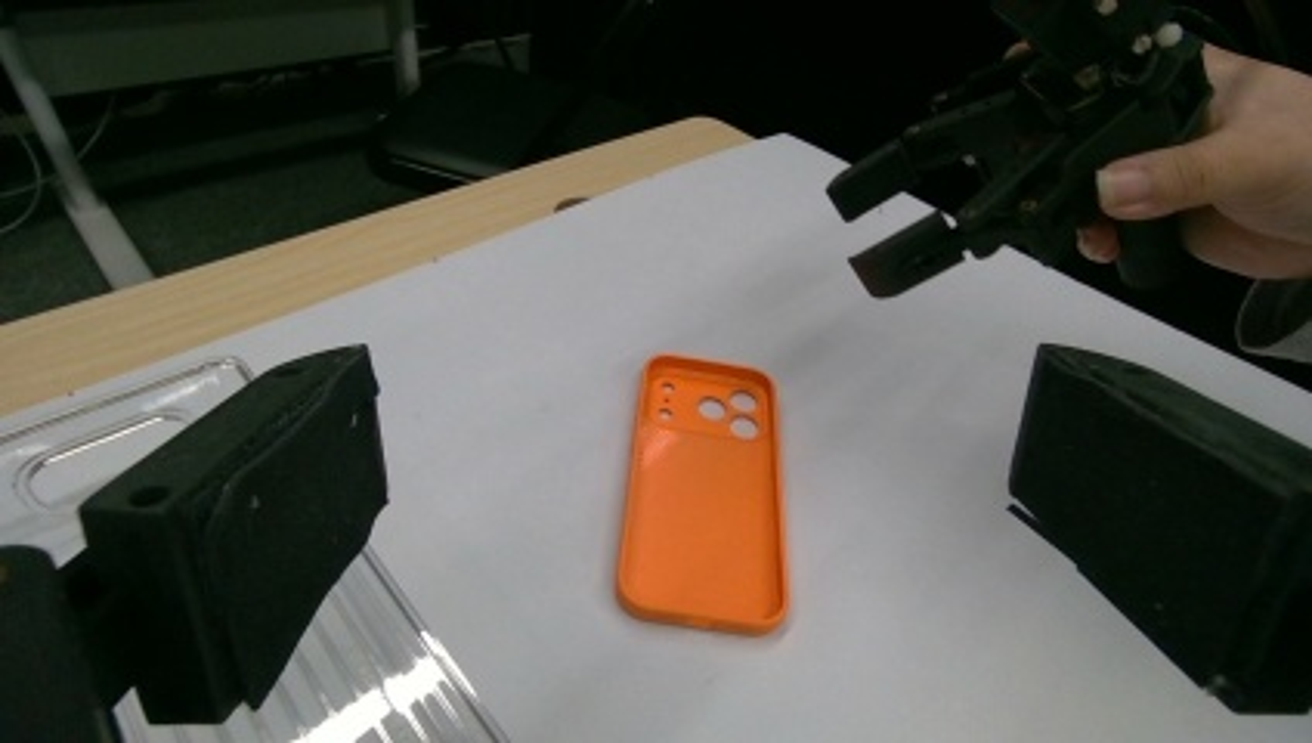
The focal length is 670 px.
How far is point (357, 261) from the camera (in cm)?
45.4
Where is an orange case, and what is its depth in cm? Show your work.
Position in the image: (703, 558)
Opposite edges: (630, 485), (781, 502)
Span in pixels = sqrt((781 - 630)^2 + (502 - 485)^2) = 152 px
True span ≈ 7.6 cm
Depth = focal length * true span / span in pixels = 670 * 7.6 / 152 = 33.5 cm
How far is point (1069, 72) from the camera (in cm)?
24.8
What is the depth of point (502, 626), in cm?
27.1
